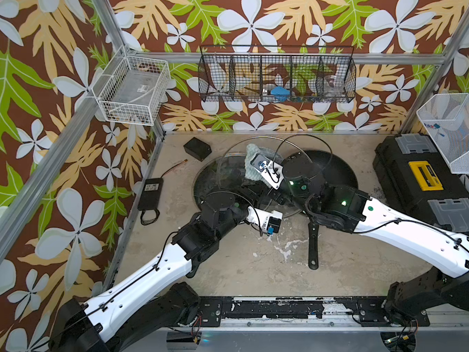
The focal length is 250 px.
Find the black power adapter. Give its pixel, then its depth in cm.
(151, 195), 100.1 cm
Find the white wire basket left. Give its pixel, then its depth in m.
(132, 89), 0.871 m
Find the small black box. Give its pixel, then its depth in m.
(194, 147), 1.146 m
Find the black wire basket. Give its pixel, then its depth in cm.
(293, 74), 99.6 cm
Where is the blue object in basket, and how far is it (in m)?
(281, 93), 0.952 m
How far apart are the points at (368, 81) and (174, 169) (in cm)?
89.8
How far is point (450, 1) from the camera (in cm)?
82.1
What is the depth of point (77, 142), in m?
0.716
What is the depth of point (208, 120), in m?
1.219
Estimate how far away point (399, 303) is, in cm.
62.7
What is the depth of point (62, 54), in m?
0.667
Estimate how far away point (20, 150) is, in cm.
55.2
